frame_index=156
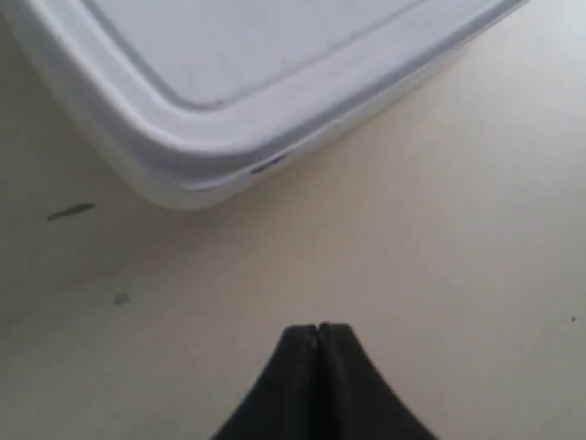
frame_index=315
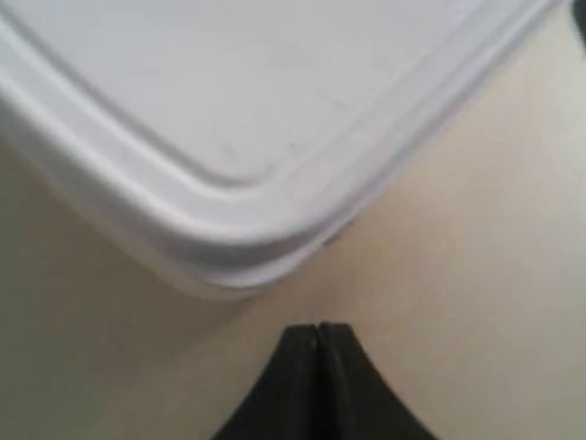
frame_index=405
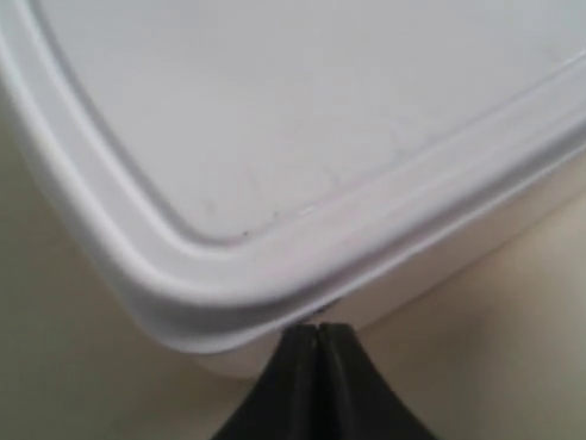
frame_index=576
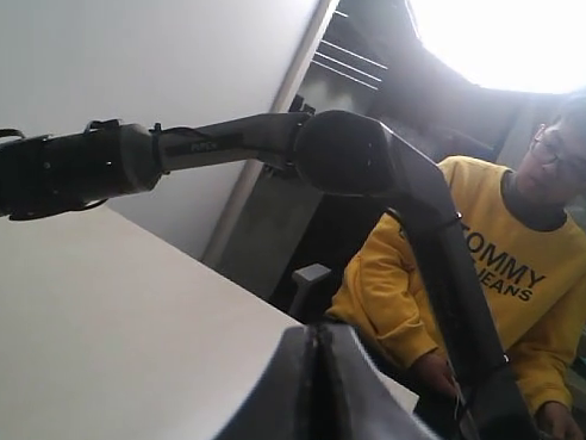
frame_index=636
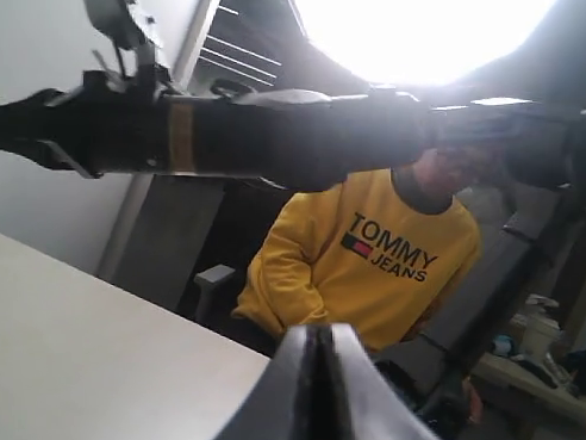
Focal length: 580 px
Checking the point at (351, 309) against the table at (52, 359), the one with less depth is the table at (52, 359).
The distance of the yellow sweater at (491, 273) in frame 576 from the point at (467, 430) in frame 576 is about 86.7 centimeters.
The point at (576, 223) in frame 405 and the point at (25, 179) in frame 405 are 17.3 centimeters apart.
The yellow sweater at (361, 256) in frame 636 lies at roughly 135.1 centimeters from the camera.
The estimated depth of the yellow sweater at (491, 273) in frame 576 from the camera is 129.5 centimeters.
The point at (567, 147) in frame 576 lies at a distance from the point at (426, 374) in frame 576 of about 52.3 centimeters.
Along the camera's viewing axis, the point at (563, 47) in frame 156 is 26.3 centimeters out.
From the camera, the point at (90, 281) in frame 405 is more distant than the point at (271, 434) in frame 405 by 9.5 centimeters.
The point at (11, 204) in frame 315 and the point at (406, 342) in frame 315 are 11.9 centimeters apart.
